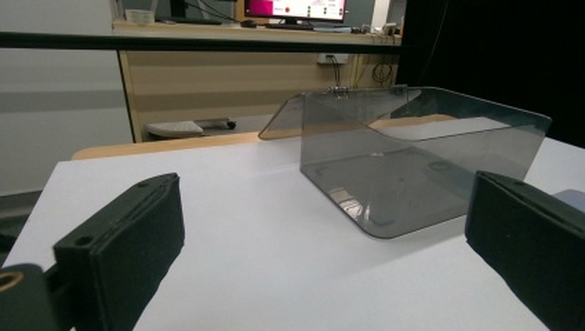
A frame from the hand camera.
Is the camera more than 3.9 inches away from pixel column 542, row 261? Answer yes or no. no
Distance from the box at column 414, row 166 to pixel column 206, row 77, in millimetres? about 1298 millimetres
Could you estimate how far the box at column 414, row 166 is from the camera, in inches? about 9.5 inches
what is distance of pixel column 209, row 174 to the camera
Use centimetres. about 36.2 centimetres
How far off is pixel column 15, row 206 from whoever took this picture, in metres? about 1.247 metres
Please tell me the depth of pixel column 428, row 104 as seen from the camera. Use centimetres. about 44.9 centimetres
